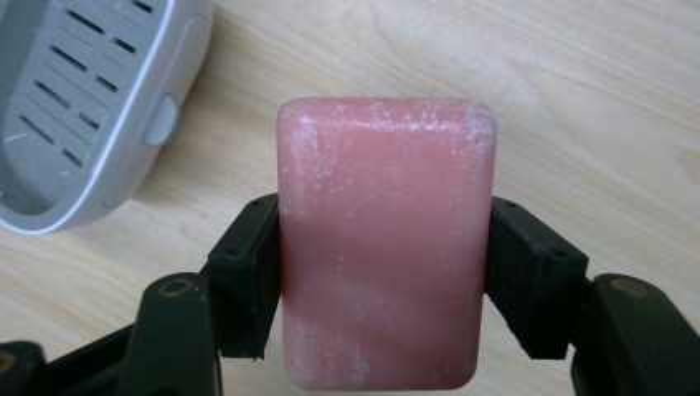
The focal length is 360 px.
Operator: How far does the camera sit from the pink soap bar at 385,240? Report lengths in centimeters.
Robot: 8 centimeters.
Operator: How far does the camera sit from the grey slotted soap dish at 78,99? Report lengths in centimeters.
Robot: 14 centimeters.
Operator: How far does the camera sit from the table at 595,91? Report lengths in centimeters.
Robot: 16 centimeters.
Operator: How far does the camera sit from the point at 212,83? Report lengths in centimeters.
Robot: 17 centimeters.
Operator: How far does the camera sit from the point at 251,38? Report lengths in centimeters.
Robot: 17 centimeters.
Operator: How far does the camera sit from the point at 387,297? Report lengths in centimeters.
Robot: 8 centimeters.
